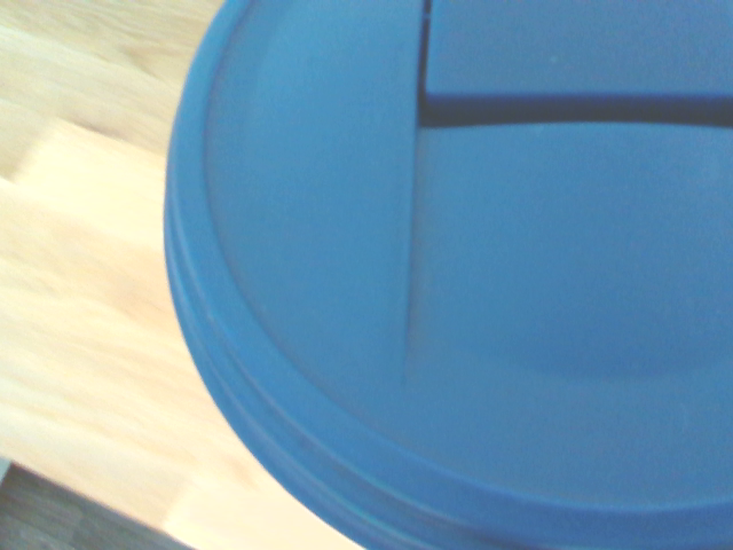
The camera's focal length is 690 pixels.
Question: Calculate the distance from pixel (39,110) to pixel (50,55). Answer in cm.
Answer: That's roughly 4.5 cm.

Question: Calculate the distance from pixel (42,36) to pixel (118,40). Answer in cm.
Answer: That's roughly 5.6 cm.

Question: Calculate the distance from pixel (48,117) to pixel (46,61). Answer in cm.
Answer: That's roughly 4.8 cm.

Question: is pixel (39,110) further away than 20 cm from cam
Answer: Yes

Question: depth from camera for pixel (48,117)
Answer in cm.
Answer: Depth: 45.7 cm.

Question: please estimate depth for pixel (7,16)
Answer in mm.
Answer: The camera is 493 mm from pixel (7,16).

